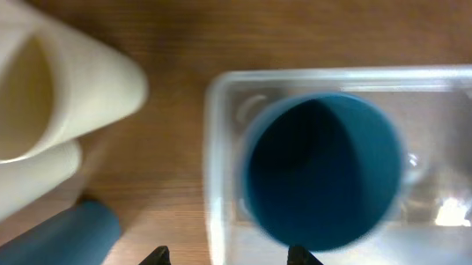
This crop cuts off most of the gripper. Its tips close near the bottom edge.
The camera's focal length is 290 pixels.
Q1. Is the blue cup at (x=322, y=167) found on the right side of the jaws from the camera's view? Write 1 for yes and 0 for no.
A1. 1

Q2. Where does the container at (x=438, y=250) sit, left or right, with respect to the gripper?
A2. right

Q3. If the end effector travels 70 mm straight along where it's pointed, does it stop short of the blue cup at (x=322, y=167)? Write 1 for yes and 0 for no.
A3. 1

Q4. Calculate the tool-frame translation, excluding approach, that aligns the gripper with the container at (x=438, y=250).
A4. right: 215 mm and down: 143 mm

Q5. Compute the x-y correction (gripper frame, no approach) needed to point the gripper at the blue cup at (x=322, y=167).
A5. right: 85 mm and down: 52 mm

